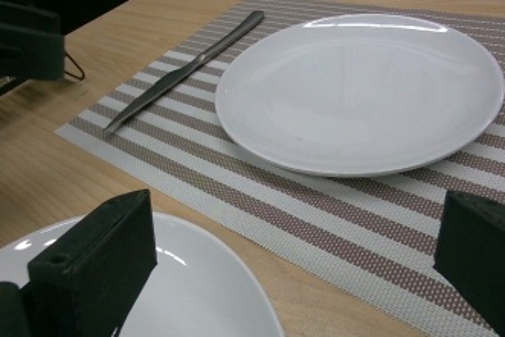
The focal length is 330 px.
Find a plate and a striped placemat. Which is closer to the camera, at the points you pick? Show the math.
Plate: at (357, 95), depth ≈ 25.1 cm
Striped placemat: at (351, 227), depth ≈ 18.2 cm
Compare the depths: 18.2 < 25.1
Answer: striped placemat
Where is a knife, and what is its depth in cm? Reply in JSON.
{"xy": [171, 80], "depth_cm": 31.0}
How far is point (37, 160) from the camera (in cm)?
27.2
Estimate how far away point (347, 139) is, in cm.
22.1
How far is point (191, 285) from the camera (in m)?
0.165
